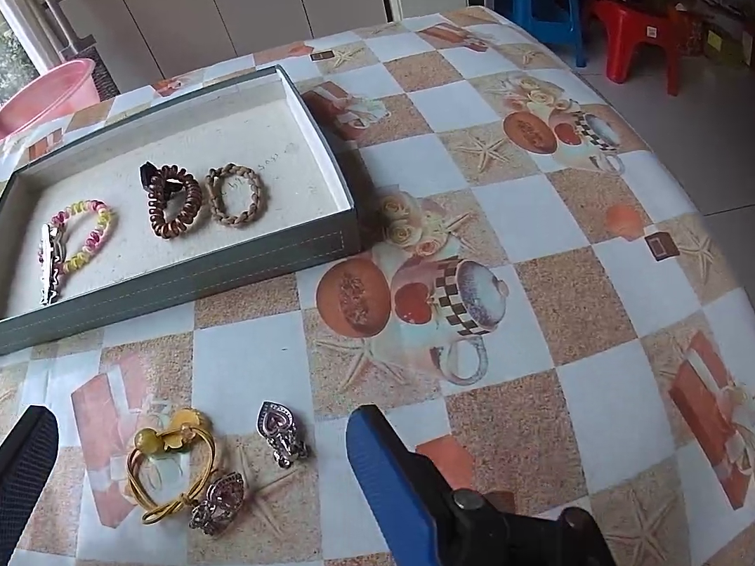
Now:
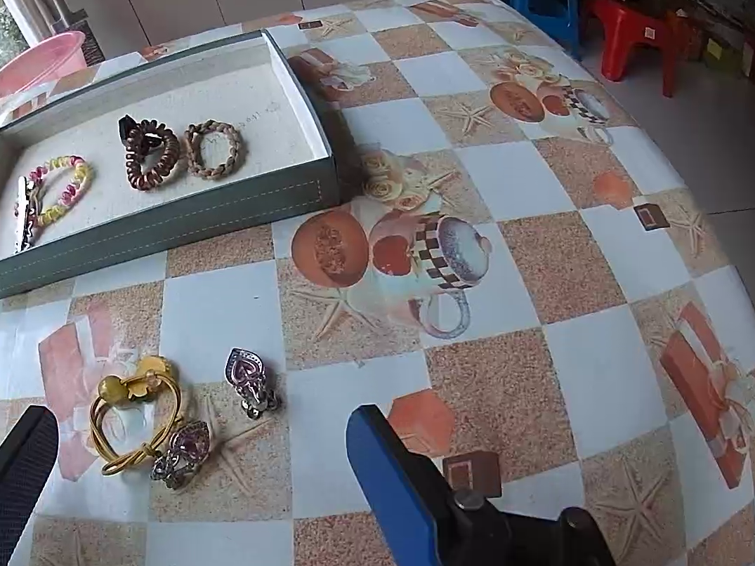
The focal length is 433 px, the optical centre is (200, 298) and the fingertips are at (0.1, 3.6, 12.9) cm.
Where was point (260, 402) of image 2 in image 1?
[291, 453]
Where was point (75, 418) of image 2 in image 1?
[112, 467]
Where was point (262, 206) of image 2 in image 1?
[287, 257]
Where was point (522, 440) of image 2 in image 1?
[536, 479]
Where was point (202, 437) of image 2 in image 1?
[237, 488]
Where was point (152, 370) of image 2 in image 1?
[187, 423]
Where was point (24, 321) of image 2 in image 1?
[54, 369]
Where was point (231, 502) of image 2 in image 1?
[265, 546]
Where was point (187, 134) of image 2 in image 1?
[208, 179]
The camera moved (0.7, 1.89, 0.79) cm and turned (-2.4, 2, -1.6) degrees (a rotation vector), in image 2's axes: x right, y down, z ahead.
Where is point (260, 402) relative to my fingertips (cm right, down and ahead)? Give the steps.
In image 1: (291, 453)
Lens distortion: too large to triangulate
Depth by eye ≈ 18.1 cm
Right of the camera ≈ 2.6 cm
Down from the camera ≈ 4.5 cm
From the fingertips = (right, down, depth) − fingertips = (2.6, 4.5, 18.1) − (0.1, 3.6, 12.9) = (2.5, 0.9, 5.2) cm
Between the fingers? no
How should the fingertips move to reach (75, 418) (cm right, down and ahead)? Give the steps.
In image 1: (112, 467)
Lens distortion: too large to triangulate
Depth by eye ≈ 21.4 cm
Right of the camera ≈ -6.6 cm
Down from the camera ≈ 6.3 cm
From the fingertips = (right, down, depth) − fingertips = (-6.6, 6.3, 21.4) − (0.1, 3.6, 12.9) = (-6.7, 2.7, 8.5) cm
Between the fingers? no
